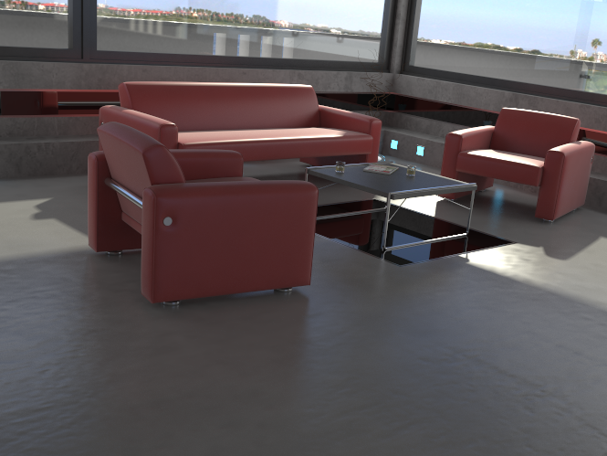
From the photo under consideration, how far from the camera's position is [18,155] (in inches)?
285

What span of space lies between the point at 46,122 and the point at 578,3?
5.61m

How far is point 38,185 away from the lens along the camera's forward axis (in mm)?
7073

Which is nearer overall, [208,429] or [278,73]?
[208,429]

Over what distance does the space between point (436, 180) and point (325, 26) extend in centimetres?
387

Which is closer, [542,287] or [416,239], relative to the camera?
[542,287]

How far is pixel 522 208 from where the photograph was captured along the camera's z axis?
7845 millimetres

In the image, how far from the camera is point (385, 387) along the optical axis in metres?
3.73

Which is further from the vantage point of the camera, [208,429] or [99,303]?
[99,303]

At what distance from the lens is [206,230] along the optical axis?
4.47 m

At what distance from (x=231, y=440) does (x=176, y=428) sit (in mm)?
234

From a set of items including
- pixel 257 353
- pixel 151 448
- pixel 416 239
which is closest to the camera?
pixel 151 448

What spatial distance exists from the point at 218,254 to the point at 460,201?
12.9 feet

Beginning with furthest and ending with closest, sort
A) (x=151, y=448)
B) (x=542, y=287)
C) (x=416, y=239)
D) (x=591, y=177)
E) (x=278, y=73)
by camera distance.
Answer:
(x=278, y=73) → (x=591, y=177) → (x=416, y=239) → (x=542, y=287) → (x=151, y=448)

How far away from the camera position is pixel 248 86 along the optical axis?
26.8ft

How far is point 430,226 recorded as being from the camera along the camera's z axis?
685cm

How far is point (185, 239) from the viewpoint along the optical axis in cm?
442

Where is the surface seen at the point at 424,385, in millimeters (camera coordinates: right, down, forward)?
(578, 747, 3798)

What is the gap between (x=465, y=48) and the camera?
9.89 m

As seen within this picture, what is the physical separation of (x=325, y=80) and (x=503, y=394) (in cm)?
658

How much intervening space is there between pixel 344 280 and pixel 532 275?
1437 millimetres

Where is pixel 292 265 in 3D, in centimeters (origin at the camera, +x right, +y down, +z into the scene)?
(-6, 22, 483)

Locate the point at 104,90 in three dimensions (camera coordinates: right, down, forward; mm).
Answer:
(-1915, -1323, 7972)
